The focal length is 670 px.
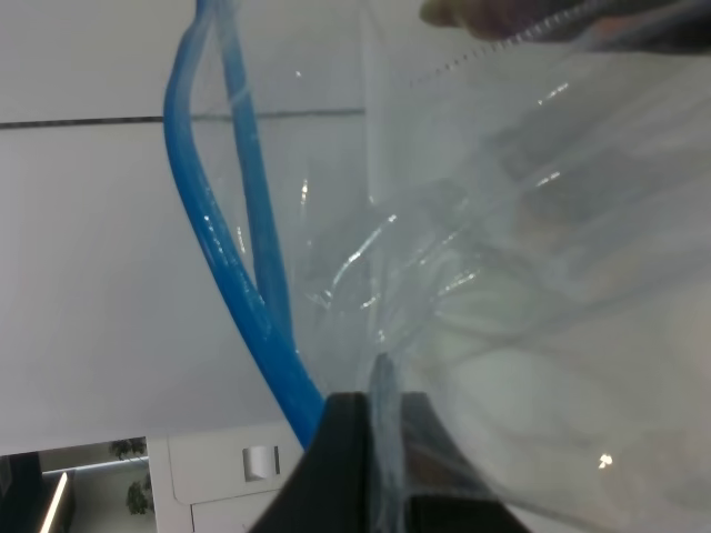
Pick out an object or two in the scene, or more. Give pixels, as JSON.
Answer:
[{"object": "blue zipper strip", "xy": [210, 254]}]

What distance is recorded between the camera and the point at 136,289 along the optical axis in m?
0.662

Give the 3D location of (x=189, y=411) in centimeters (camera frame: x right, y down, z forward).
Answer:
(-17.4, 15.0, 71.7)

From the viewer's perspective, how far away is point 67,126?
23.96 inches

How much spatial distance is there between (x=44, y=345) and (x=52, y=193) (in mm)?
150

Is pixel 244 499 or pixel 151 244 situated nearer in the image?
pixel 151 244

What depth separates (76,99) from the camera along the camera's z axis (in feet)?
1.990

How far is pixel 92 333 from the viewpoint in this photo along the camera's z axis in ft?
2.184

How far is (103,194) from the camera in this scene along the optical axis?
63.2cm

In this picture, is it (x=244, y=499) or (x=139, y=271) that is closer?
(x=139, y=271)

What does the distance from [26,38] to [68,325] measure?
0.872 ft

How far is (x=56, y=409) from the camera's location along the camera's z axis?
0.679 metres

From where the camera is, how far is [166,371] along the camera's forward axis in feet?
2.282

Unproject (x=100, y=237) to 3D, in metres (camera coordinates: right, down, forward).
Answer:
(-0.240, -0.032, 0.642)

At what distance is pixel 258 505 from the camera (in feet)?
4.329

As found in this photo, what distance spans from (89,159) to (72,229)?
68 millimetres

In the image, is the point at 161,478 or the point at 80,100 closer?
the point at 80,100

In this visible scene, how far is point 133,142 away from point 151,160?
0.022 metres
